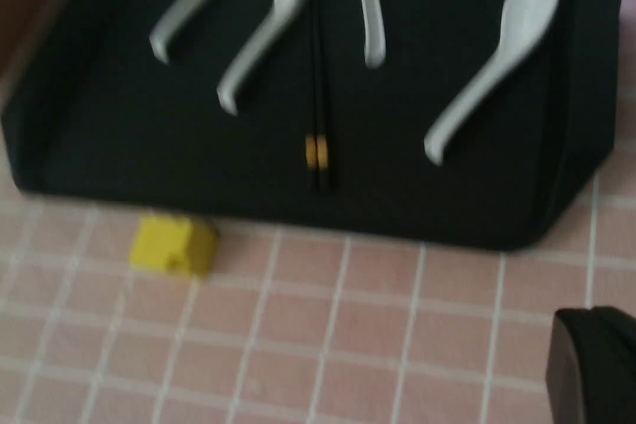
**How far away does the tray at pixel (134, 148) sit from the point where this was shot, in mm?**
412 millimetres.

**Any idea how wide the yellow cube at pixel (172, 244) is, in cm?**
5.3 centimetres.

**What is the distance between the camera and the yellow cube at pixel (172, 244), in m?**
0.346 metres.

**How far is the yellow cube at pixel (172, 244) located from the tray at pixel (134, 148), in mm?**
111 millimetres.

